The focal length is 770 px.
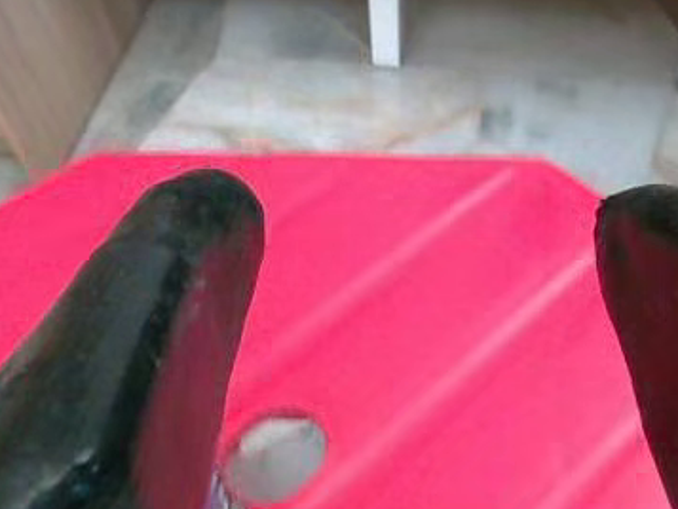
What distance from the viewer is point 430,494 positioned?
217 millimetres

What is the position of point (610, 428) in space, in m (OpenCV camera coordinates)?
(0.081, 0.052, 0.224)

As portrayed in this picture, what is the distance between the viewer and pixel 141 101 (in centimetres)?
101.5

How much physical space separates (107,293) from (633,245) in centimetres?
5.9

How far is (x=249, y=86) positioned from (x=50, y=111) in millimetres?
255

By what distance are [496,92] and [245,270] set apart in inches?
36.61

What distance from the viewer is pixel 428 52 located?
1035 millimetres

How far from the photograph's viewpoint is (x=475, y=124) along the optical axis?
94.1 cm

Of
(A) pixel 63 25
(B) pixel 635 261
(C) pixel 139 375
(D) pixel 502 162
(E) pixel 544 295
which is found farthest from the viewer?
(A) pixel 63 25

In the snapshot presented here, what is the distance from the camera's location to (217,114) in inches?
38.90

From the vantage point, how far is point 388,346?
0.25 m

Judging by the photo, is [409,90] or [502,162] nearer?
[502,162]

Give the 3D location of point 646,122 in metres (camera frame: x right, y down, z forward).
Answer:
(0.380, -0.164, 0.912)

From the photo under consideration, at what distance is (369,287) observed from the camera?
267 mm

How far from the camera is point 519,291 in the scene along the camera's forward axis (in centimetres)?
26.2

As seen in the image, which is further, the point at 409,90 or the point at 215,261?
the point at 409,90

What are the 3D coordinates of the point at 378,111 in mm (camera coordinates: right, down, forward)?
(50, -185, 971)

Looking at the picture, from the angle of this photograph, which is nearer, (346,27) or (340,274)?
(340,274)

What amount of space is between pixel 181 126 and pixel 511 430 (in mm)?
822

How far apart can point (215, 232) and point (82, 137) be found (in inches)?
37.57

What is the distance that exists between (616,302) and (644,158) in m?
0.85

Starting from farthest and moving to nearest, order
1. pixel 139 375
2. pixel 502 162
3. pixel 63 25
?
pixel 63 25, pixel 502 162, pixel 139 375

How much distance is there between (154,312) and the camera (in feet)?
0.21
